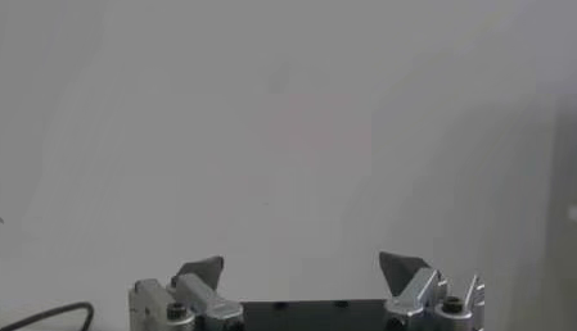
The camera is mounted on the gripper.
[request] depth from camera for the point at (510, 258)
(in centimetres) Round it. Answer in a sentence.
[reply] That's 65cm.
[request] What's the depth of the point at (201, 229) in this frame (centimetres)? Round it. Tell me briefly.
[reply] 57cm from the camera.
[request] Please report the distance between the lens and the point at (130, 191). (in centimetres) Round it. Answer in a sentence.
[reply] Its depth is about 55cm.
[request] Depth estimate for the point at (332, 172), please. (in centimetres) Round it. Tell me briefly.
[reply] Around 61cm.
[request] How far from the camera would you say the point at (490, 112) is (centimetres)? Round it. Tell me briefly.
[reply] About 66cm from the camera.
